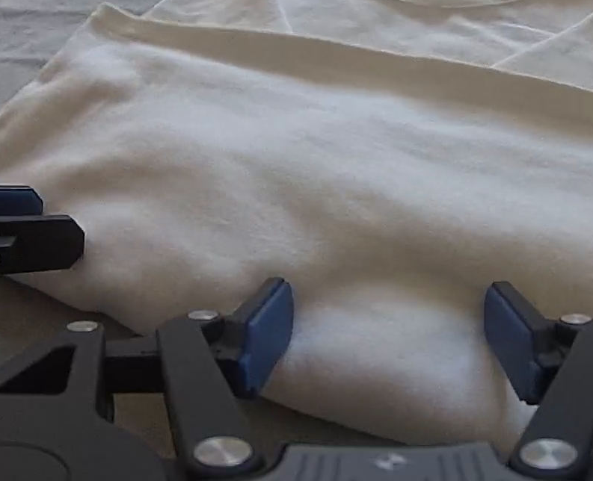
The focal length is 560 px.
Query: Tell me whether the surface at (576, 23) is closer to the camera than the surface at (461, 172).
Result: No
Query: I need to know: is the surface at (533, 242) over 400 millimeters from the camera?
Result: No
Query: Give me the depth of the surface at (173, 474).
Result: 61 millimeters
Query: For this image, determine the depth of the surface at (526, 223).
Result: 175 millimeters
Query: What depth would a depth sensor at the camera report for the surface at (591, 28)?
Result: 248 millimeters
